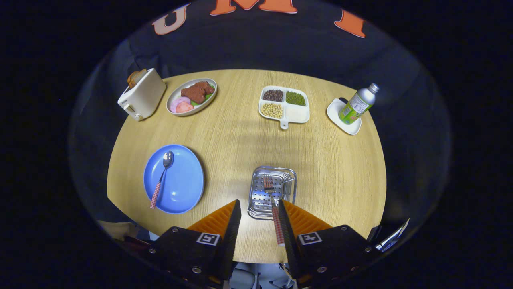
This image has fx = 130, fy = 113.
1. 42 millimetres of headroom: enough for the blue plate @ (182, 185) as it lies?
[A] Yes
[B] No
A
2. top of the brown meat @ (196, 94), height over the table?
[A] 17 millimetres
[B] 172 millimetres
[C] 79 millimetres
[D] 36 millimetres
D
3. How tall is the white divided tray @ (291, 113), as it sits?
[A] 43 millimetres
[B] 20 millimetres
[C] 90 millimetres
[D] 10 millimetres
B
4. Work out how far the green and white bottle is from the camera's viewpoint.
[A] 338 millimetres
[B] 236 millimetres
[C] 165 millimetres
B
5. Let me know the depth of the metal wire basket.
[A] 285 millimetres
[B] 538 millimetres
A
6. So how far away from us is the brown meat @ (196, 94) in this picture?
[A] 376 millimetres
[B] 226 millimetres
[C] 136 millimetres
A
